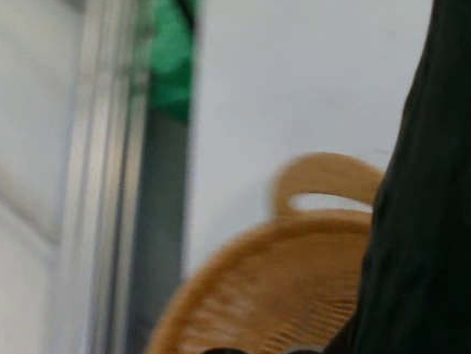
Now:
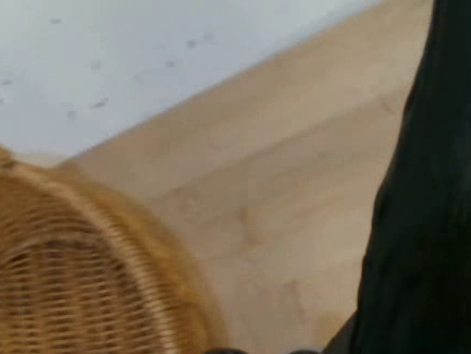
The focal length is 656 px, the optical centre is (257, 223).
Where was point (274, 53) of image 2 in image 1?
out of view
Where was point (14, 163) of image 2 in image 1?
hidden
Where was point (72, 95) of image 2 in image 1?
hidden
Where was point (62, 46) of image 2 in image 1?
hidden
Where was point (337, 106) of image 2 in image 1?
out of view
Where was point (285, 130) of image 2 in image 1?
out of view
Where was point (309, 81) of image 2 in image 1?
out of view
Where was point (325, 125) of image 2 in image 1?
out of view
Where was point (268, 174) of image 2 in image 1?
out of view
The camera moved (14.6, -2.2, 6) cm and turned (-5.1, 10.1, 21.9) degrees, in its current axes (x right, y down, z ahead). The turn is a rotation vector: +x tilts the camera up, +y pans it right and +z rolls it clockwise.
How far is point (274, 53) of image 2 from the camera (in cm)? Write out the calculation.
Match in image 1: out of view, so can't triangulate
Depth by eye: about 36.1 cm
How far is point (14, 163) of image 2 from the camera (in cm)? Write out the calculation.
Match in image 1: hidden, so can't triangulate
Depth by eye: about 33.6 cm
